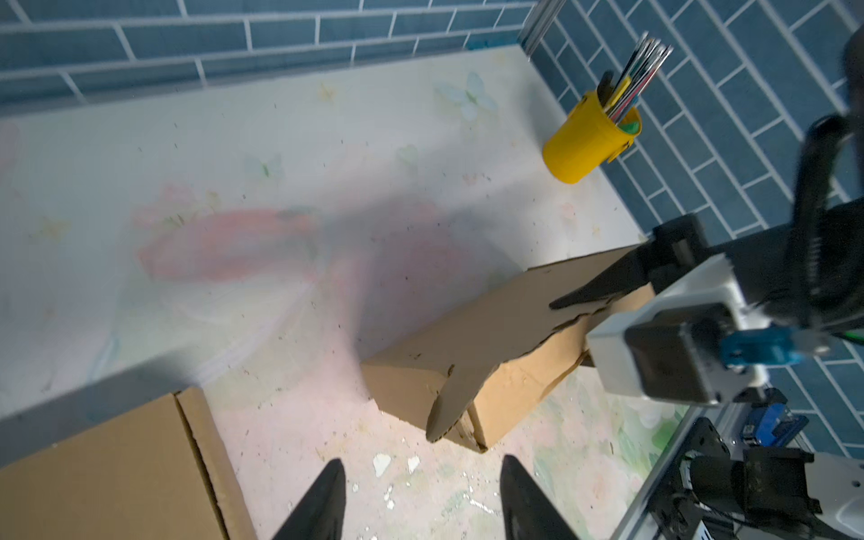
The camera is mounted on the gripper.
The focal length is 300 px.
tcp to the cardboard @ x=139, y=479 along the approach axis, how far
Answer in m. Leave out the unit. 0.077
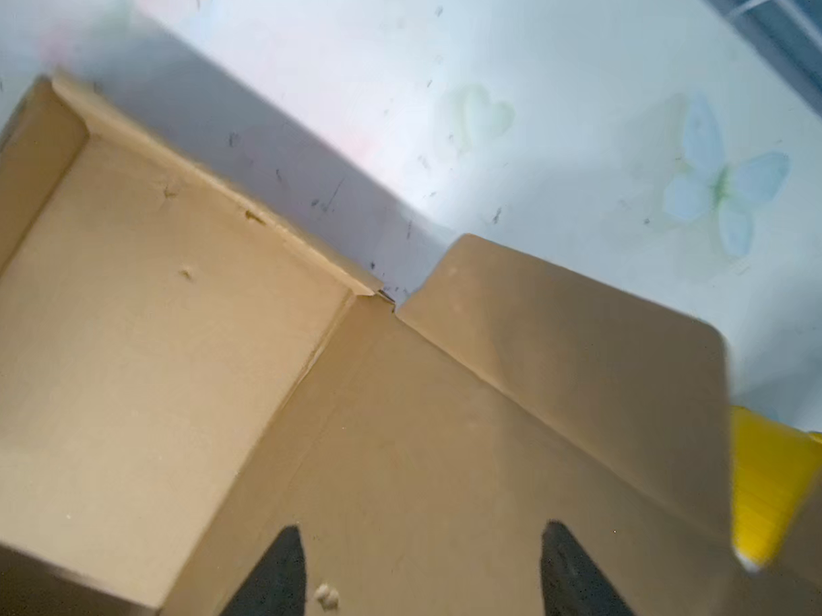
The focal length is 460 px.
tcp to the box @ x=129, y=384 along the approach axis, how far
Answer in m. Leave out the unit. 0.140
